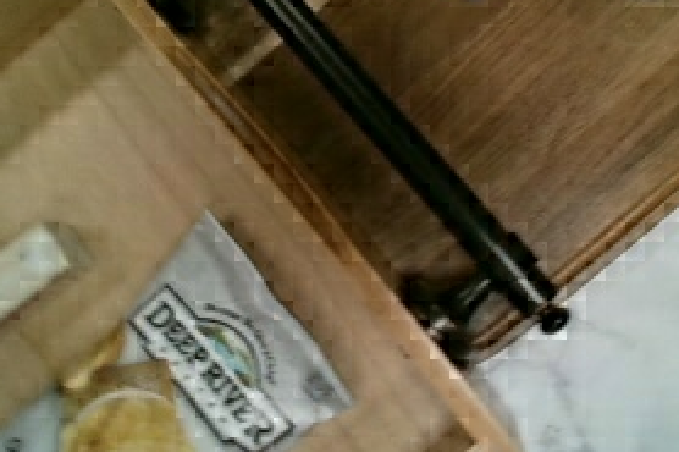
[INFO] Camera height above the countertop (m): 0.45
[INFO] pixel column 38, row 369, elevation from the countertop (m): 0.03
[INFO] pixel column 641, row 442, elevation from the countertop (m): 0.00
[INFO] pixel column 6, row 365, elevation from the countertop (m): 0.04
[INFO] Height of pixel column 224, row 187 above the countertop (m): 0.03
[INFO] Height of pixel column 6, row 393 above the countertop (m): 0.04
